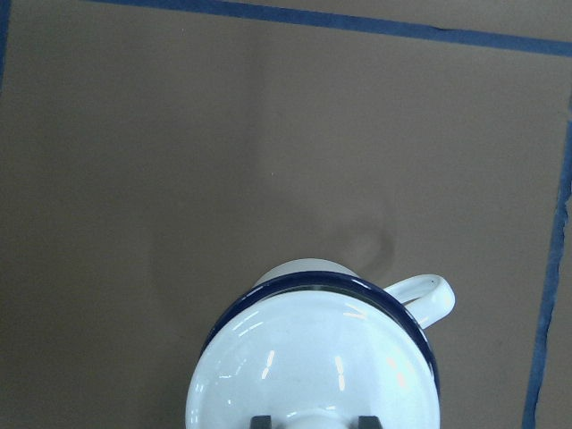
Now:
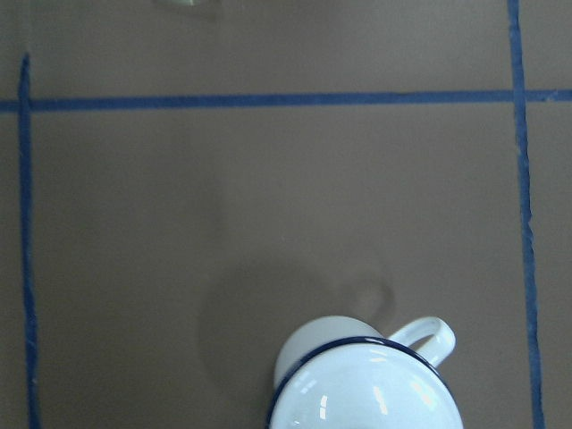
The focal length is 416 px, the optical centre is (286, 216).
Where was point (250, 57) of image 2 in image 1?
out of view
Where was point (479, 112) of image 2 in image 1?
[531, 63]
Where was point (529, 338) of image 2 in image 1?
[538, 333]
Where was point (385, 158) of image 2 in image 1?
[409, 101]
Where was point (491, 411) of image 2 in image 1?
[477, 405]
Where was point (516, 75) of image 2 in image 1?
out of view
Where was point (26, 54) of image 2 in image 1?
out of view
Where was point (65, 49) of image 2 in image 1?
out of view
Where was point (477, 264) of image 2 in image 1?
[494, 240]
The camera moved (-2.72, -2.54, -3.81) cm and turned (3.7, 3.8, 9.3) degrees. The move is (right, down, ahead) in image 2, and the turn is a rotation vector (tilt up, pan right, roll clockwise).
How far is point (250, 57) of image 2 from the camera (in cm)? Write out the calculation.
Same point in image 1: out of view, so can't triangulate
Depth ≈ 34.1 cm
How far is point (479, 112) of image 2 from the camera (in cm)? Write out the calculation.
Same point in image 1: (531, 63)
Lens distortion: small
Without the rotation = (531, 63) rotated by (-3.7, -3.8, -9.3) degrees = (466, 64)
Shift in y = 64 - 112 = -48 px
Pixels from centre = 64 - 216 = -152 px
Depth = (focal length * move down - pixels from centre * move ahead) / shift = (416 * (-2.54) - (-152) * (-3.81)) / (-48) = (-1056.64 - 579.12) / (-48) = -1635.76 / (-48) = 34.1 cm
